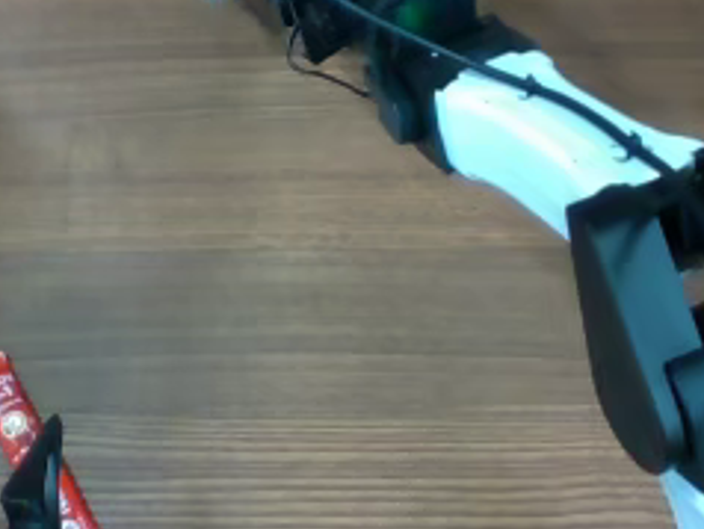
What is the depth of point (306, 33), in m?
0.89
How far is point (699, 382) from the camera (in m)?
0.56
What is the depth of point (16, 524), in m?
0.71
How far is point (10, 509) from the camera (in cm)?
70.0
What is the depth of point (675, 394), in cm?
55.6
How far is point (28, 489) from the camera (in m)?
0.70
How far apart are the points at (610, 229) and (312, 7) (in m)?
0.36
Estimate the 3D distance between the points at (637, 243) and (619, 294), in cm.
2.2
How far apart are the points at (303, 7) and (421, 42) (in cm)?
12.0
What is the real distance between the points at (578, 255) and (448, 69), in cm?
19.3
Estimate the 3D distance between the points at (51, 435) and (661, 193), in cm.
35.9
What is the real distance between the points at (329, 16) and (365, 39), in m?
0.04
